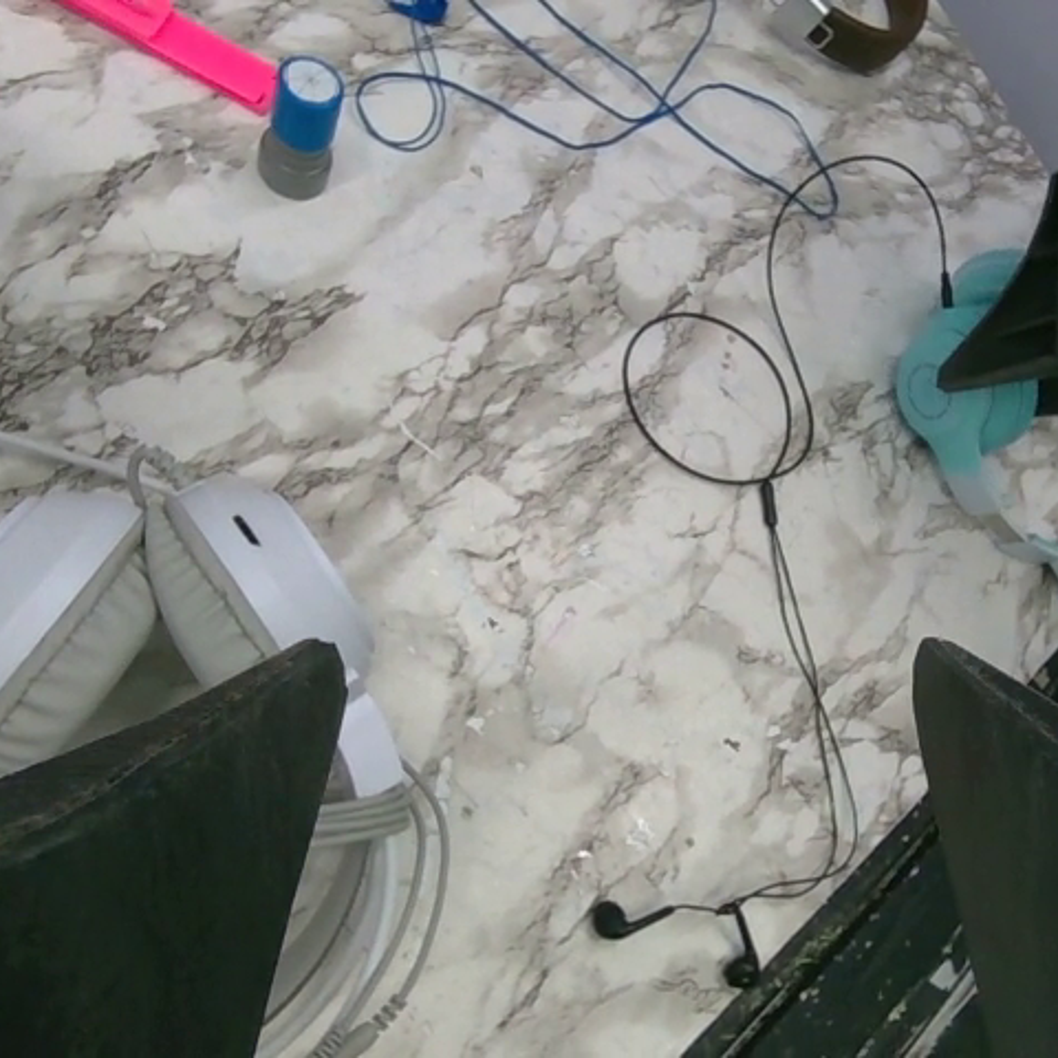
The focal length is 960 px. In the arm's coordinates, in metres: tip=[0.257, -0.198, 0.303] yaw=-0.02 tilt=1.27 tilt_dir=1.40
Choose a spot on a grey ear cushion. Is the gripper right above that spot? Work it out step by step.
Grey ear cushion: pixel (225, 640)
Spot straight below the gripper: (369, 797)
Error right in the image ≈ -0.055 m
Error up in the image ≈ 0.042 m
Image right, in the arm's axes = (cos(yaw), sin(yaw)) = (cos(-0.02), sin(-0.02)) = (1.000, -0.020)
Image up, in the arm's axes = (-sin(yaw), cos(yaw)) = (0.020, 1.000)
Move = error right × image right + error up × image up = -0.055 × (1.000, -0.020) + 0.042 × (0.020, 1.000) = (-0.054, 0.043) m
Goal = tip + move = (0.257, -0.198) + (-0.054, 0.043) = (0.203, -0.155) m
Length of the move = √((-0.054)² + 0.043²) = 0.069 m
Lined up (within 0.02 m)? 0.069 ≥ 0.02, so no
